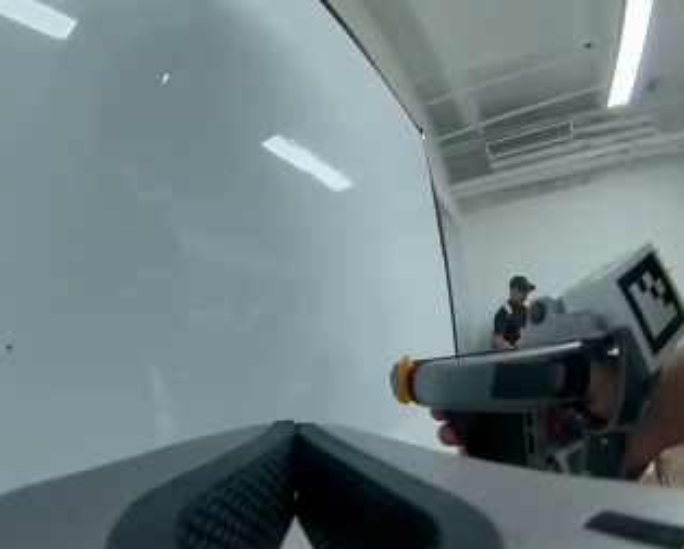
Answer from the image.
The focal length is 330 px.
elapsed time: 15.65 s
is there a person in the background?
yes, there's someone standing back there.
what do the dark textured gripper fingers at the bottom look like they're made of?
probably black rubber or plastic
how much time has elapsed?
15.65 s
What's farther from the viewpoint: the spot at (401, 382) or pixel (275, 314)?
pixel (275, 314)
Give the 3D distance separating the spot at (401, 382) and pixel (275, 314). [metres]
0.11 metres
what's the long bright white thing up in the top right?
a ceiling light
